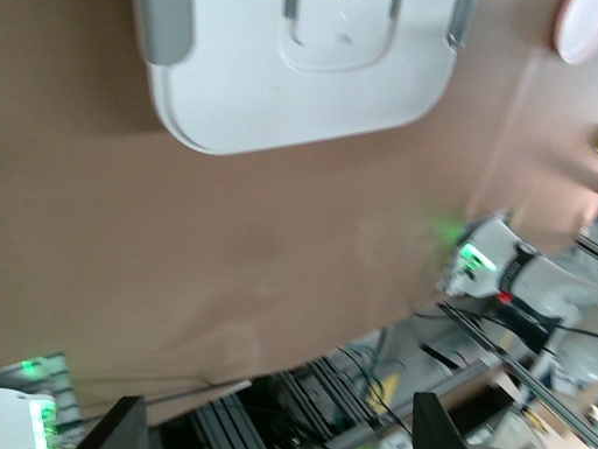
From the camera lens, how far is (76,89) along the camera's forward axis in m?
0.456

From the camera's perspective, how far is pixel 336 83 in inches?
17.07

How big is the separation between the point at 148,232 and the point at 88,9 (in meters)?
0.268

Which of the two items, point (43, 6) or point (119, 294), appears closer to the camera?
point (43, 6)

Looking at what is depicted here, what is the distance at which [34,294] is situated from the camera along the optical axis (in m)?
0.552

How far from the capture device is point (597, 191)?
4.589ft

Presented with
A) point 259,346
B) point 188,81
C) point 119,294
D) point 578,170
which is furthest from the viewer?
point 578,170

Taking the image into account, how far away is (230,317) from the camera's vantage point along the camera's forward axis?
2.526 ft

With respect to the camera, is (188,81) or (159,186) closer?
(188,81)

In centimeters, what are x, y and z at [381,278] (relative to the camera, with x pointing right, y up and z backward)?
(17.8, -11.6, -96.6)

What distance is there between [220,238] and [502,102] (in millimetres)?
599

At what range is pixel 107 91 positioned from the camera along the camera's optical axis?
472mm

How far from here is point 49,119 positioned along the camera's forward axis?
45.7cm

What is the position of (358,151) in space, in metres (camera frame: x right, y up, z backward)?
(0.094, 0.116, -0.715)

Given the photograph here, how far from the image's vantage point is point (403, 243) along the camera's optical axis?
0.939 metres

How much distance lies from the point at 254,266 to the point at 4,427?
38.8 cm

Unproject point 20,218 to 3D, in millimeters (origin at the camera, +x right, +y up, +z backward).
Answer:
(-302, 6, -494)

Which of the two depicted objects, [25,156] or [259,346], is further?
[259,346]

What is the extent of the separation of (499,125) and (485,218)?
0.877 ft

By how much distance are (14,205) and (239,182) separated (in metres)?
0.265

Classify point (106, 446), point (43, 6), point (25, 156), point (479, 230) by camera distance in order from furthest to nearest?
point (479, 230) > point (25, 156) > point (43, 6) > point (106, 446)

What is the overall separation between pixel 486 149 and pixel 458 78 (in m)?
0.223

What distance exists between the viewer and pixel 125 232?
0.573 metres
